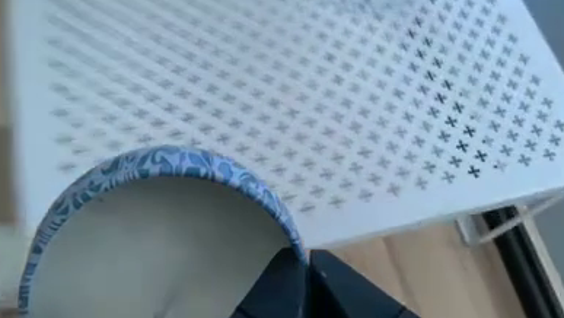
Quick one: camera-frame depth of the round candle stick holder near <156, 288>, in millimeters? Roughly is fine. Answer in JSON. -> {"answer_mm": 111}
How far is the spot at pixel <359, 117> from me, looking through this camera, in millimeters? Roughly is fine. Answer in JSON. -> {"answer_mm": 266}
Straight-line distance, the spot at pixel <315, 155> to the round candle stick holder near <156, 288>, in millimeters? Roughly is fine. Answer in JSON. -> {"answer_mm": 153}
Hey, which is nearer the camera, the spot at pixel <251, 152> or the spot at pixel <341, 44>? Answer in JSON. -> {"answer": "spot at pixel <251, 152>"}
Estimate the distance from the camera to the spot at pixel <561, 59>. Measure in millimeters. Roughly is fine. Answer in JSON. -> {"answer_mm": 1726}
